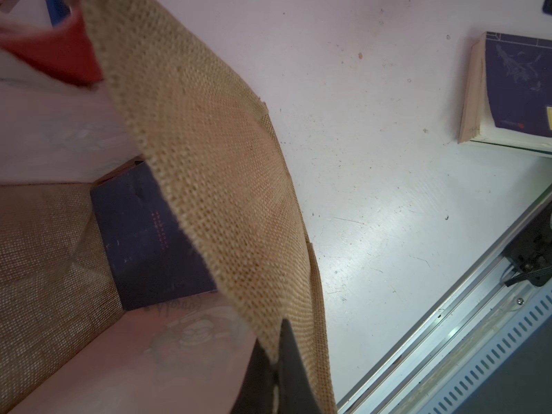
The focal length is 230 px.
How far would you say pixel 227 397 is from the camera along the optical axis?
0.519ft

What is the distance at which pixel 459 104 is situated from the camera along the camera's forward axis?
1.094 ft

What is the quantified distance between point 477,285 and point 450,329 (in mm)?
75

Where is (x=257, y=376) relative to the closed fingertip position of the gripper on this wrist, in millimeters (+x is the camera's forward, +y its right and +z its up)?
(-29, -4, 4)

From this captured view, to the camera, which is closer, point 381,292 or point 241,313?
point 241,313

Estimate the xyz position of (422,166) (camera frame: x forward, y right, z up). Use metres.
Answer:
(0.337, 0.211, 0.054)

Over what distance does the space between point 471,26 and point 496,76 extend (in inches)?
3.45

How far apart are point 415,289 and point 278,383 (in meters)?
0.359

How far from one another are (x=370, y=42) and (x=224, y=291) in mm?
377

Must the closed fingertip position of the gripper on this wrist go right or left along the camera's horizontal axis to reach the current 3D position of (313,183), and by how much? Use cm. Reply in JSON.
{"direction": "right", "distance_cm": 5.6}

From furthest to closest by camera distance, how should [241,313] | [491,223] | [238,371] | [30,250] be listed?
[491,223] > [30,250] > [238,371] > [241,313]

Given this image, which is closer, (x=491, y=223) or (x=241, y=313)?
(x=241, y=313)

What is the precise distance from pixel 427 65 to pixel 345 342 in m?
0.394

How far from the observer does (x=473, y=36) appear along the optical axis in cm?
32.7

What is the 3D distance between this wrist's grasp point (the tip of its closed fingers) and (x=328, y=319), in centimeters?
28.8

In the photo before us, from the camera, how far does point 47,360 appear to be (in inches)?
7.55

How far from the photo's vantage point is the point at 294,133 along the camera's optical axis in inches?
12.87

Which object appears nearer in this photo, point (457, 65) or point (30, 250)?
point (30, 250)

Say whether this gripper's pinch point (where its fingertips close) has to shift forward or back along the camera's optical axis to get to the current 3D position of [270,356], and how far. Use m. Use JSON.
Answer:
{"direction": "back", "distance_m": 0.024}

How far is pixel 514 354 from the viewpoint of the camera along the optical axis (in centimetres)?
36.0

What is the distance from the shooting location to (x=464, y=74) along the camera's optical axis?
331mm

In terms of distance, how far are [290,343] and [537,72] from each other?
1.468ft

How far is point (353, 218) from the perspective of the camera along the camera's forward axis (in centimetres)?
34.0

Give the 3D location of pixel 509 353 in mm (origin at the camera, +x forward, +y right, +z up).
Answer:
(360, 353, -208)

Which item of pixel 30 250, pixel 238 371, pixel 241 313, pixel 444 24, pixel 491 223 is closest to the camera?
pixel 241 313

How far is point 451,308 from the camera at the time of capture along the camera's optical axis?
1.166 ft

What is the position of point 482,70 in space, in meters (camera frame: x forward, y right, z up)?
(0.301, 0.266, 0.165)
